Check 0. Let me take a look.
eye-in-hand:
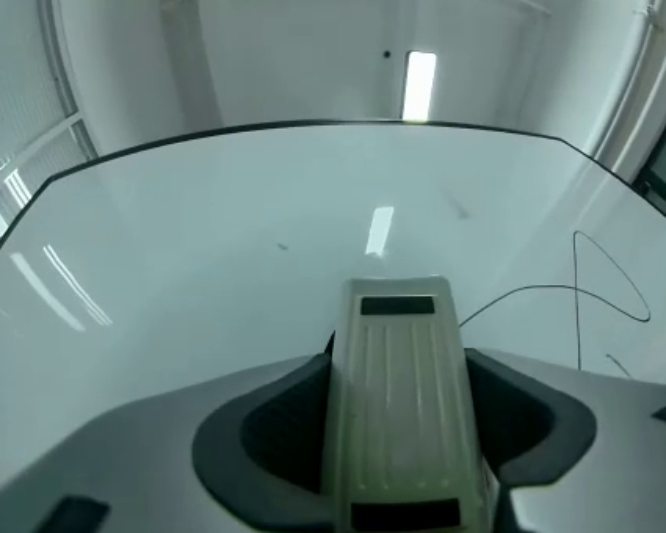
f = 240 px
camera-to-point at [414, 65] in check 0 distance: 4 feet
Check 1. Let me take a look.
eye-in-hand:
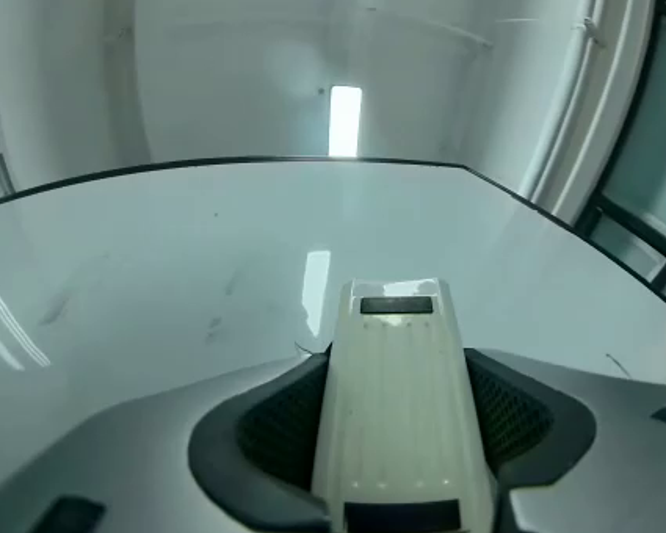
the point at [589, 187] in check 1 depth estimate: 3 feet
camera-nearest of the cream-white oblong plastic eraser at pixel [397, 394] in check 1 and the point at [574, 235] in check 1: the cream-white oblong plastic eraser at pixel [397, 394] in check 1
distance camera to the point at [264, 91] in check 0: 5 feet
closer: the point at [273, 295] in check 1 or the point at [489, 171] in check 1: the point at [273, 295] in check 1
